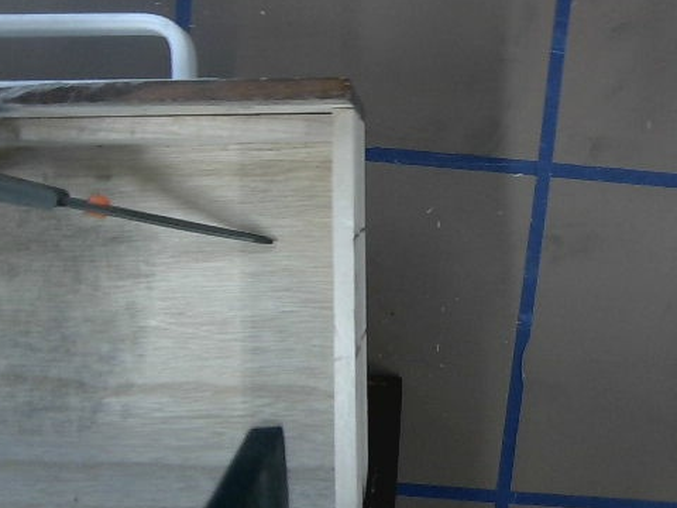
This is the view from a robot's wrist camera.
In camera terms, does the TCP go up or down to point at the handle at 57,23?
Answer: Up.
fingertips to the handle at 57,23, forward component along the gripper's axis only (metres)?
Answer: 0.136 m.
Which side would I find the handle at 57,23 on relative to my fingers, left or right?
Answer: Left.
